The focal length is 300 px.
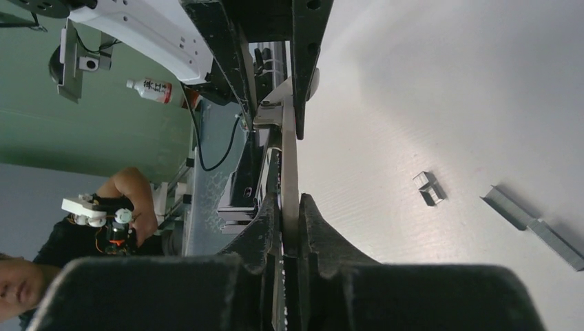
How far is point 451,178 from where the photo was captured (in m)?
0.26

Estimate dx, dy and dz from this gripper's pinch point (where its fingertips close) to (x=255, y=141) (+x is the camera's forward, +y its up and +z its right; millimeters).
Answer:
(46, 33, -24)

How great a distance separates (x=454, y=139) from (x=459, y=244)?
9.0 centimetres

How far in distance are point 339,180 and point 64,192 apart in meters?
2.02

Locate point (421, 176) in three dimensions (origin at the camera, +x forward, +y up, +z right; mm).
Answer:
(275, -10, 118)

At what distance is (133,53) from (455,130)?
99.5 centimetres

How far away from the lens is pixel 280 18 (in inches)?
7.46

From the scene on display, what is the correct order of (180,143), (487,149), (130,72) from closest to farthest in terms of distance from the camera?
(487,149) < (130,72) < (180,143)

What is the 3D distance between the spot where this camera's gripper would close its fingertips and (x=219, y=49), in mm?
99

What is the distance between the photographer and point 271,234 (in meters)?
0.09

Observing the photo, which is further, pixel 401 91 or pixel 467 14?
pixel 401 91

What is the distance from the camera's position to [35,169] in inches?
69.28

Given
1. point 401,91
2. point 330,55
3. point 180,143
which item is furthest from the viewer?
point 180,143

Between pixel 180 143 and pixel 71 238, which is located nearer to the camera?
pixel 71 238

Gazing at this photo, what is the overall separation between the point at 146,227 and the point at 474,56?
3.040ft

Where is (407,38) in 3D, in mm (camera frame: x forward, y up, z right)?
(323, 140, 124)

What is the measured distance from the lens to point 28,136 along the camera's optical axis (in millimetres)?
1587

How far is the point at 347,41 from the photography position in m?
0.41

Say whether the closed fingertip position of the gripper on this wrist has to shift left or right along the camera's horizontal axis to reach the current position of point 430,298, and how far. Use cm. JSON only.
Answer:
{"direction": "right", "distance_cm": 1.6}

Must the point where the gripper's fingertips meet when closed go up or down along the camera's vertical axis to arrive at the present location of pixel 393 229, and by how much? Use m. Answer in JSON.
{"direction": "down", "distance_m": 0.047}

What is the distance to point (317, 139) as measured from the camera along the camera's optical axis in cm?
43.0

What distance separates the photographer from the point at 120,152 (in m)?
1.82

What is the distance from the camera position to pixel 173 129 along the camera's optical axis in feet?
6.03

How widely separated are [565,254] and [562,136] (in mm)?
78

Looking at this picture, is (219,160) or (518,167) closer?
(518,167)

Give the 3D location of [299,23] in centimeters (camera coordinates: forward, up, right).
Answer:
(16.1, 7.8, 0.3)

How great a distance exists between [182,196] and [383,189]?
0.75 m
